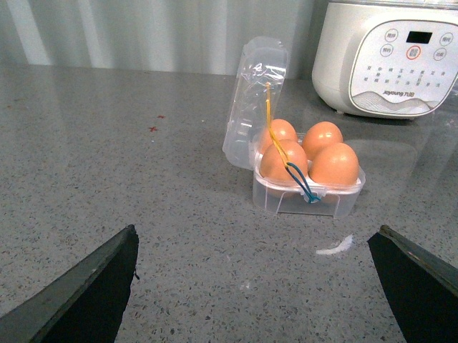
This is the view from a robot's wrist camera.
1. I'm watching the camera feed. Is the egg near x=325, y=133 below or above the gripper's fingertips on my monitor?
Above.
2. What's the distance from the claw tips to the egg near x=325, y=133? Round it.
8 inches.
